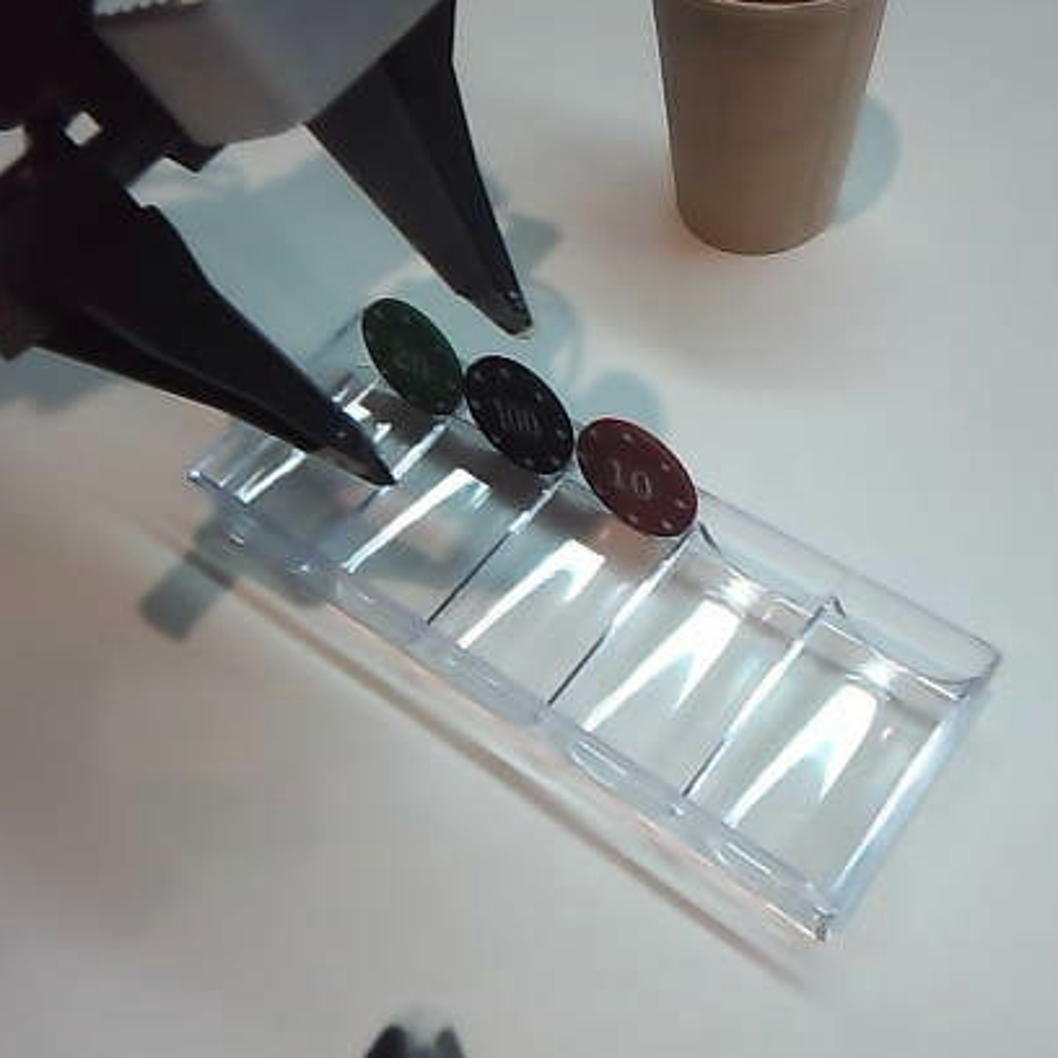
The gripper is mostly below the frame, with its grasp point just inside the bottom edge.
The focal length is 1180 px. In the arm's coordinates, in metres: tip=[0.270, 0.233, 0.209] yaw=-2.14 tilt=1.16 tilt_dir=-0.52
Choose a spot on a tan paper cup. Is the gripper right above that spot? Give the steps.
Tan paper cup: at (763, 32)
Going straight down, the gripper lands: below the image
Error right in the image ≈ 0.055 m
Error up in the image ≈ 0.265 m
Image right, in the arm's axes = (cos(yaw), sin(yaw)) = (cos(-2.14), sin(-2.14)) = (-0.539, -0.842)
Image up, in the arm's axes = (-sin(yaw), cos(yaw)) = (0.842, -0.539)
Move = error right · image right + error up · image up = 0.055 · (-0.539, -0.842) + 0.265 · (0.842, -0.539) = (0.193, -0.189) m
New position = tip + move = (0.270, 0.233) + (0.193, -0.189) = (0.463, 0.044) m
Distance to move = √(0.193² + (-0.189)²) = 0.270 m
Lined up (within 0.02 m)? 0.270 ≥ 0.02, so no
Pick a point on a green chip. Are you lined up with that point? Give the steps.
Green chip: at (418, 361)
Going straight down, the gripper lands: below the image
Error right in the image ≈ -0.044 m
Error up in the image ≈ 0.221 m
Image right, in the arm's axes = (cos(yaw), sin(yaw)) = (cos(-2.14), sin(-2.14)) = (-0.539, -0.842)
Image up, in the arm's axes = (-sin(yaw), cos(yaw)) = (0.842, -0.539)
Move = error right · image right + error up · image up = -0.044 · (-0.539, -0.842) + 0.221 · (0.842, -0.539) = (0.210, -0.082) m
New position = tip + move = (0.270, 0.233) + (0.210, -0.082) = (0.480, 0.151) m
Distance to move = √(0.210² + (-0.082)²) = 0.225 m
Lined up (within 0.02 m)? 0.225 ≥ 0.02, so no
